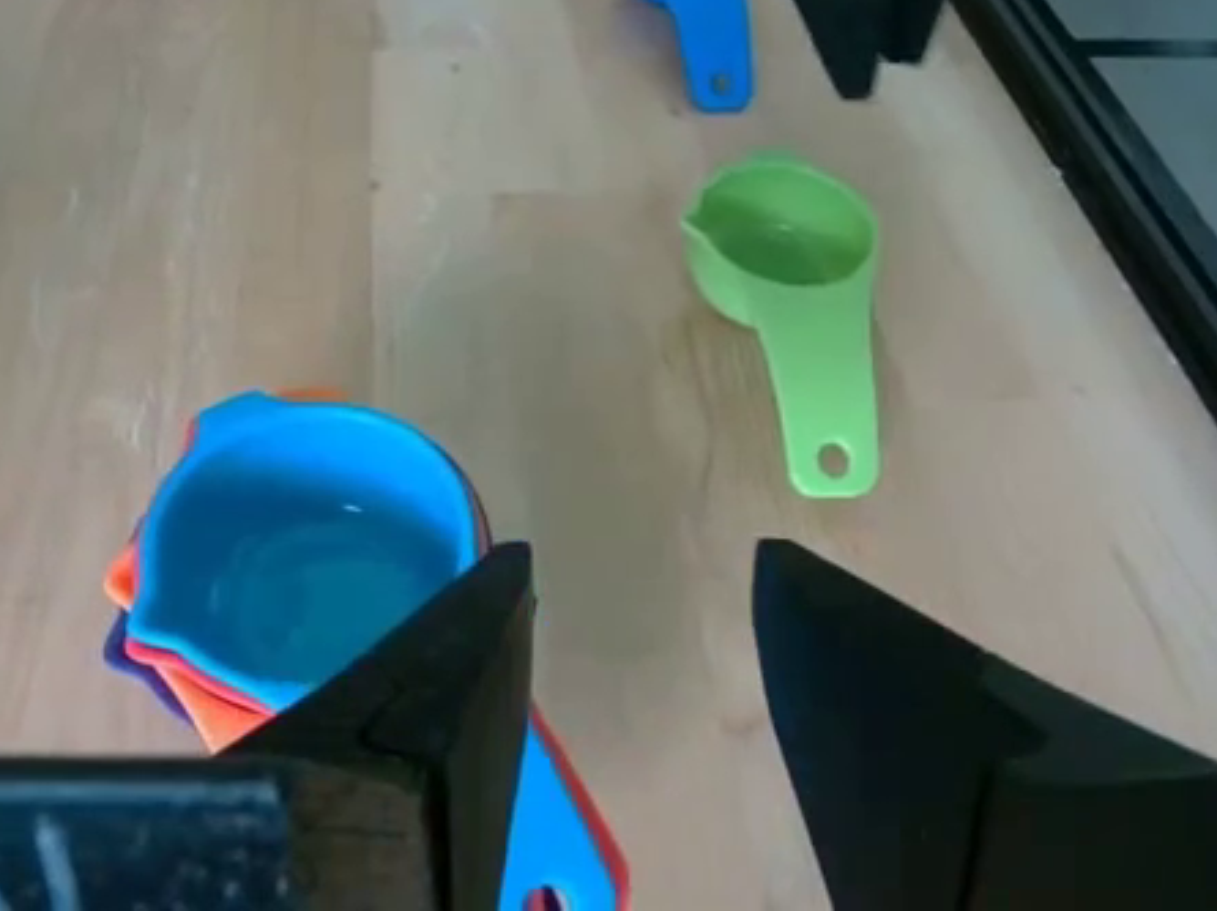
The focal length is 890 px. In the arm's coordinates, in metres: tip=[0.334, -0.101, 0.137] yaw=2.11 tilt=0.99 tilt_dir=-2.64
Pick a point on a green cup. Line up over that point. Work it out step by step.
Green cup: at (778, 225)
Spot straight below the gripper: (578, 775)
Error right in the image: about 0.083 m
Error up in the image: about 0.213 m
Image right, in the arm's axes = (cos(yaw), sin(yaw)) = (cos(2.11), sin(2.11)) = (-0.513, 0.858)
Image up, in the arm's axes = (-sin(yaw), cos(yaw)) = (-0.858, -0.513)
Move = error right * image right + error up * image up = 0.083 * (-0.513, 0.858) + 0.213 * (-0.858, -0.513) = (-0.225, -0.038) m
Goal = tip + move = (0.334, -0.101) + (-0.225, -0.038) = (0.109, -0.139) m
Length of the move = sqrt((-0.225)^2 + (-0.038)^2) = 0.228 m
Already lined up (within 0.02 m)? 0.228 >= 0.02, so no
